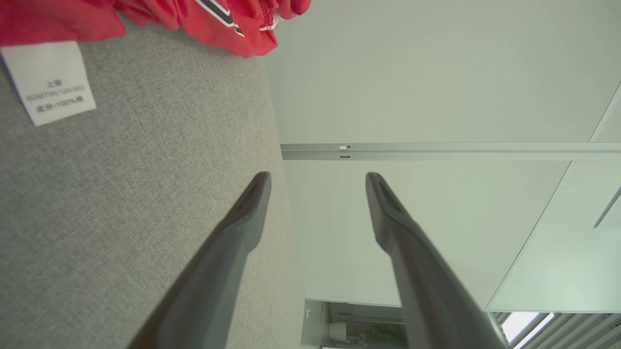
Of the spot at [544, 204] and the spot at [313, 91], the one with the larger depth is the spot at [544, 204].
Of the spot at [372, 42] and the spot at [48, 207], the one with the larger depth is the spot at [372, 42].
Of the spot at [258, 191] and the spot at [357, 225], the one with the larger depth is the spot at [357, 225].
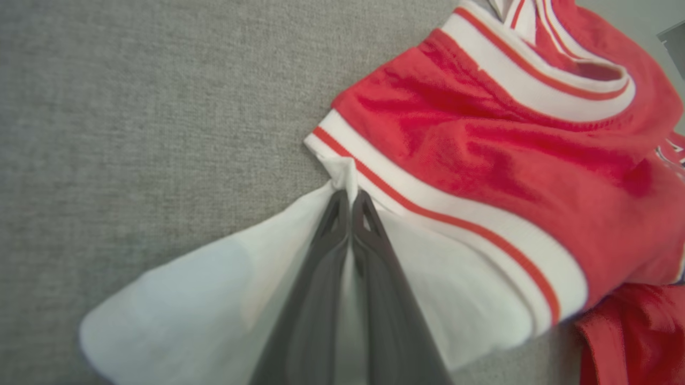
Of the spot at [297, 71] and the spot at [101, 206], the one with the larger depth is the spot at [297, 71].
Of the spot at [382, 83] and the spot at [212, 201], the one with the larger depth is the spot at [382, 83].
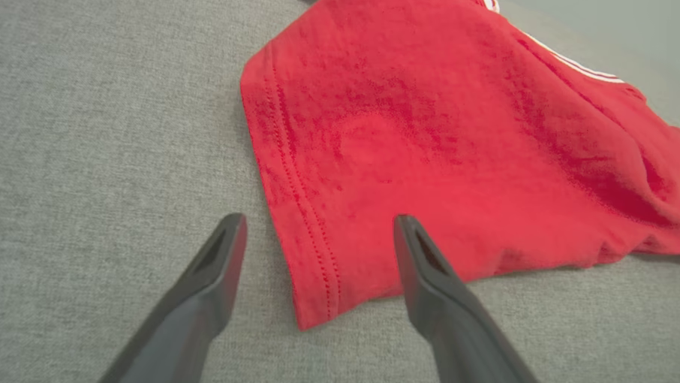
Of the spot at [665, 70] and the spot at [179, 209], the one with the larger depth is the spot at [665, 70].
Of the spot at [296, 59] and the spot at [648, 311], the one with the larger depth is the spot at [648, 311].
